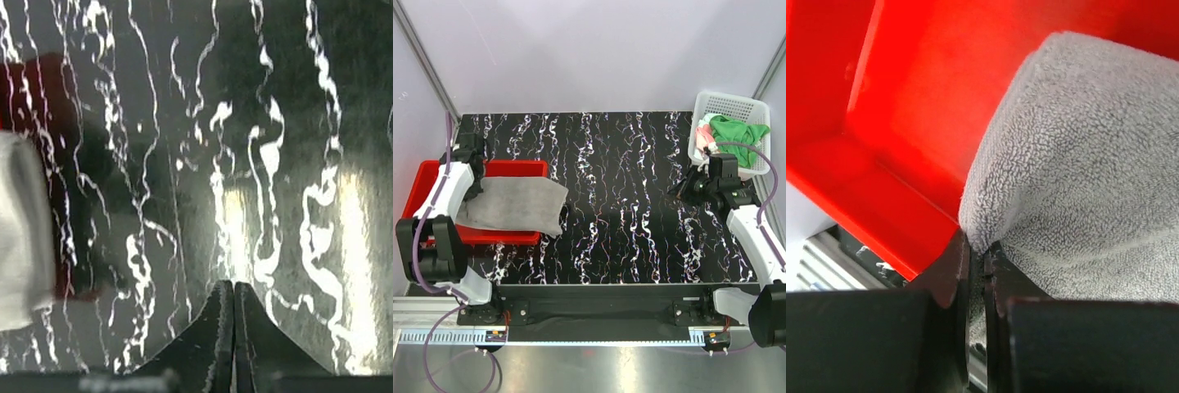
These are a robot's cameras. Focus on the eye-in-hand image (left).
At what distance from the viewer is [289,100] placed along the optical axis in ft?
0.961

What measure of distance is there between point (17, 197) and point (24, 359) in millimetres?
236

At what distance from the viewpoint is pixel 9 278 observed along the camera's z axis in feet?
1.437

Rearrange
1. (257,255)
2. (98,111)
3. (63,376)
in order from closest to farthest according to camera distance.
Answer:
1. (63,376)
2. (257,255)
3. (98,111)

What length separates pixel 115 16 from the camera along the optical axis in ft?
1.255

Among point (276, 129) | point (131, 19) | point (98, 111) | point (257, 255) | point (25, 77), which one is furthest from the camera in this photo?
point (25, 77)

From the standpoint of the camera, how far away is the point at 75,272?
1.530 feet

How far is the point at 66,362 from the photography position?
50.0 centimetres

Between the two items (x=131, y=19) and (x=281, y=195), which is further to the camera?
(x=131, y=19)

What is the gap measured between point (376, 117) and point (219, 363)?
0.214m

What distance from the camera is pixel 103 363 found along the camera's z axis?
0.459 meters

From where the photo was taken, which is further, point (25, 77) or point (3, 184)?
point (25, 77)

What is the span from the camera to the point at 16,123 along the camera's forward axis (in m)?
0.494

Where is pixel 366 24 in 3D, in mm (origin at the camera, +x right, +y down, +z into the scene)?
(93, -94, 257)

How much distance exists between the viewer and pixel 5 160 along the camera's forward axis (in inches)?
16.29

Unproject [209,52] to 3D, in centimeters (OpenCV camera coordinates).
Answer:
(1.0, -9.7, 32.8)

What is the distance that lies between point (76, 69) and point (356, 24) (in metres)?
0.248

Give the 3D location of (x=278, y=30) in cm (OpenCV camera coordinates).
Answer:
(5.1, -10.1, 29.2)

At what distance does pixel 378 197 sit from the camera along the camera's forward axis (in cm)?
26.4

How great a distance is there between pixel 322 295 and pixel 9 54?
0.378 m

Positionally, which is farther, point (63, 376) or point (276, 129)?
point (276, 129)

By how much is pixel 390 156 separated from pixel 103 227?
0.855 ft

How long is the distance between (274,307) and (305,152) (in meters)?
0.109
